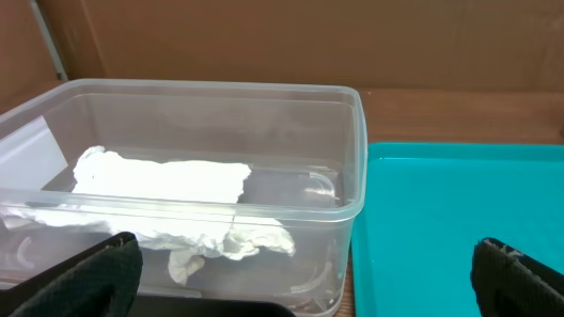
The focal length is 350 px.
* **the teal tray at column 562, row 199 offset from the fingertips along pointing direction (inches):** 8
* **the teal tray lateral side vs the fingertips:** right
